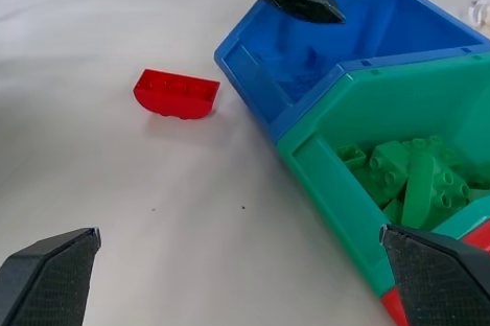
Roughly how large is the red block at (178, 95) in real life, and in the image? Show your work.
Physical size ≈ 6.1 cm
Endpoints: (135, 88), (213, 102)
Size in the image = sqrt((213 - 135)^2 + (102 - 88)^2) = 79 px
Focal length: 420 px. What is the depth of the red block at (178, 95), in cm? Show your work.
Depth = focal length * physical size / size in the image = 420 * 6.1 / 79 = 32.4 cm
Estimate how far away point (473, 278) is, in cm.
6.9
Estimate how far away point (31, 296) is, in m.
0.066
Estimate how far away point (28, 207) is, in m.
0.267
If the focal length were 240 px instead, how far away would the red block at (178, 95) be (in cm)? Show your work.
Depth = focal length * physical size / size in the image = 240 * 6.1 / 79 = 18.5 cm
